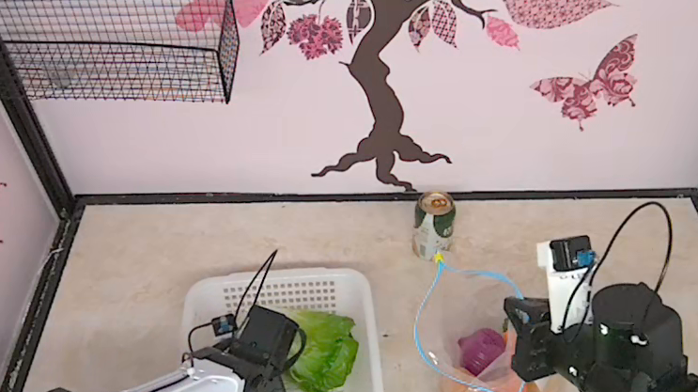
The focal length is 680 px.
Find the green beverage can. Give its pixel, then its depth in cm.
(440, 204), 107.5 cm
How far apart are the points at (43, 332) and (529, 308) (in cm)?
76.2
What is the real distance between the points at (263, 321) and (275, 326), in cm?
1.6
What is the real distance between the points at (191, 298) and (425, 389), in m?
0.363
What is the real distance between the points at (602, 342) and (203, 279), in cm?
59.9
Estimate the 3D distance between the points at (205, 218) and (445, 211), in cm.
44.1
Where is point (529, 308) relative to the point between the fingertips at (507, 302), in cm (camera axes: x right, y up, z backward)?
0.9, -0.3, 6.4
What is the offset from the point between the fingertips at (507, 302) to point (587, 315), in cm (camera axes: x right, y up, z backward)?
6.2, -0.8, 8.6
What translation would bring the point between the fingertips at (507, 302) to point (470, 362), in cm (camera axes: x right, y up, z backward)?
-1.9, -9.1, -15.0
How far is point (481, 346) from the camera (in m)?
0.923
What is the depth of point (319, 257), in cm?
116.0
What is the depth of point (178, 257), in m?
1.162
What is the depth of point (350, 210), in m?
1.235
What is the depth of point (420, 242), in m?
1.109
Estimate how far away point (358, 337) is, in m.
0.961
